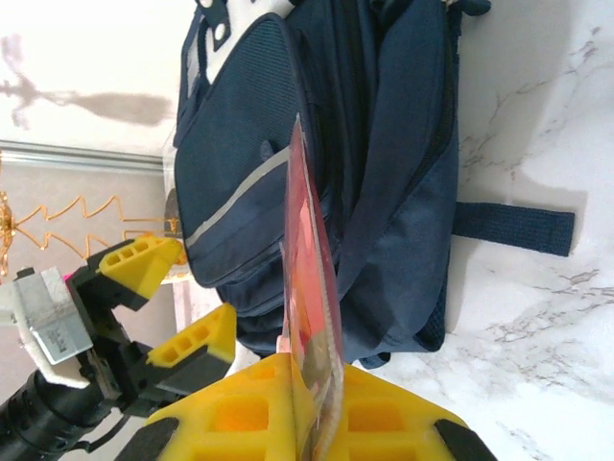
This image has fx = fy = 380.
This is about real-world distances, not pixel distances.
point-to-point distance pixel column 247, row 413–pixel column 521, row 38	253 millimeters
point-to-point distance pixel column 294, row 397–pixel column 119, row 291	282 millimeters
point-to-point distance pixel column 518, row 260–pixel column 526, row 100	94 millimeters
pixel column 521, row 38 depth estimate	221 millimeters
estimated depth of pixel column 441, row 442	57 millimeters
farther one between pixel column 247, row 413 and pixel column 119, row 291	pixel column 119, row 291
